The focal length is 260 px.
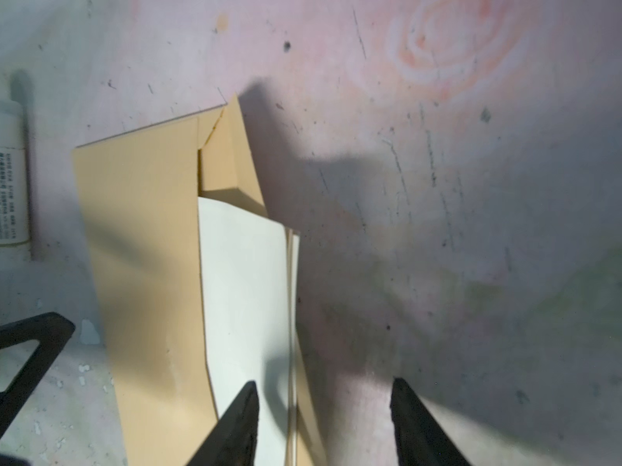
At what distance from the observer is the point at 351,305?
0.103 metres

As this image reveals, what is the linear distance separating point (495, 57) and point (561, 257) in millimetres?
60

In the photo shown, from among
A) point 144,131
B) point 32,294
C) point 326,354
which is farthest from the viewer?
point 32,294

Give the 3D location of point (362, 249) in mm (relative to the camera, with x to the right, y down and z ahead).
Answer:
(20, 6, 99)

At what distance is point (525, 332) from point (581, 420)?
0.101ft

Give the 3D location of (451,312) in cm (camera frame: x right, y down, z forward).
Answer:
(5.0, 2.6, 8.9)

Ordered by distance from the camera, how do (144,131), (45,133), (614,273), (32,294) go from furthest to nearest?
(32,294), (45,133), (144,131), (614,273)

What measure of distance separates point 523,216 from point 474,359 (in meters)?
0.048

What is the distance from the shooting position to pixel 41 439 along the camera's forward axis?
21.9 centimetres

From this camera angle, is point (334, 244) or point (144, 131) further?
point (144, 131)

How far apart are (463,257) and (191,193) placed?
117 millimetres

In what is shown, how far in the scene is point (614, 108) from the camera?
7.0 centimetres

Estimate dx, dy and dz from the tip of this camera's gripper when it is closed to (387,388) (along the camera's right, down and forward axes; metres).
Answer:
(0.027, 0.003, 0.009)

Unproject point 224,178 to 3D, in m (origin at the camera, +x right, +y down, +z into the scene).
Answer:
(-0.038, -0.022, 0.118)

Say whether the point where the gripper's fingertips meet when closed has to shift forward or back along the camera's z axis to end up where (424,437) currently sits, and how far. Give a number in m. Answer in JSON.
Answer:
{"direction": "back", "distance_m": 0.027}

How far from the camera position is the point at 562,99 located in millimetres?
74

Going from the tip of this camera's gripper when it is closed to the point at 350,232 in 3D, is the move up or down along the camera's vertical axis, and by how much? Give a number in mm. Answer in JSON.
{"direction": "up", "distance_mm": 54}

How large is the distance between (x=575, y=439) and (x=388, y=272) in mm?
77

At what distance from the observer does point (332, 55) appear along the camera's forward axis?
0.320 ft

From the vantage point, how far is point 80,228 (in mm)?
166

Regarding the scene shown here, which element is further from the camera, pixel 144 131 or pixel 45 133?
pixel 45 133

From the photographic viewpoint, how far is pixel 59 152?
16.5cm

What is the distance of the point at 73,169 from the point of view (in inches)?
6.34

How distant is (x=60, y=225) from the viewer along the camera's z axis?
17.3cm

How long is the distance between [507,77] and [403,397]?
3.83 inches

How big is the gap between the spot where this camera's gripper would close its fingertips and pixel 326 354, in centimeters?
1.9
